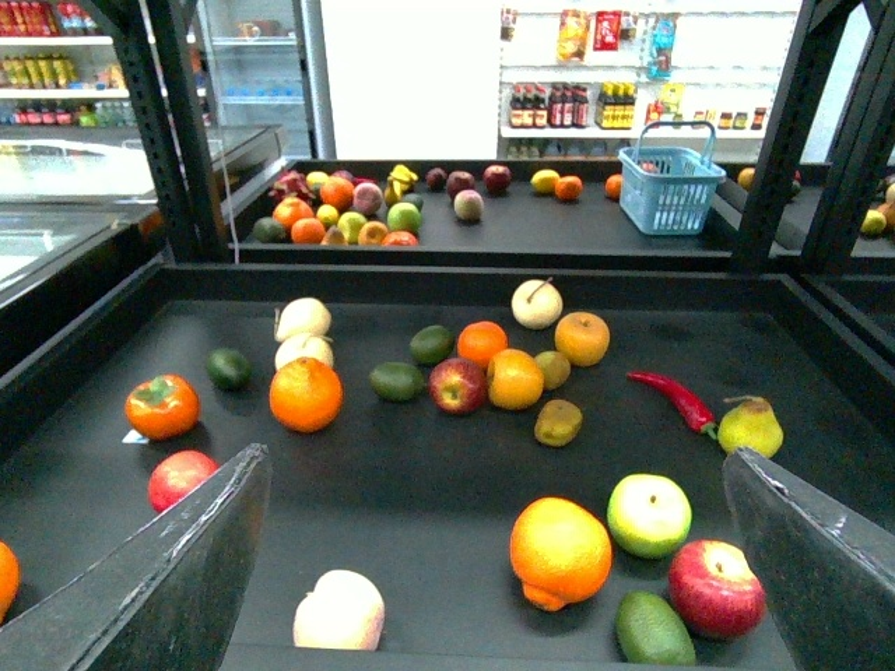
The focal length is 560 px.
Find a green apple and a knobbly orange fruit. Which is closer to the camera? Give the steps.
Green apple: at (650, 515), depth: about 56.3 cm
Knobbly orange fruit: at (560, 548), depth: about 50.3 cm
Compare the depths: 50.3 < 56.3
Closer to the camera: knobbly orange fruit
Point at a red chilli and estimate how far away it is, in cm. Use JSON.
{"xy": [673, 399], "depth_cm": 79.4}
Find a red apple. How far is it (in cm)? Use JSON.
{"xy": [715, 587], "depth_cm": 48.4}
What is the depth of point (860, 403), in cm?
79.0
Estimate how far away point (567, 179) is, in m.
1.628
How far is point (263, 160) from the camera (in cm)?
170.5
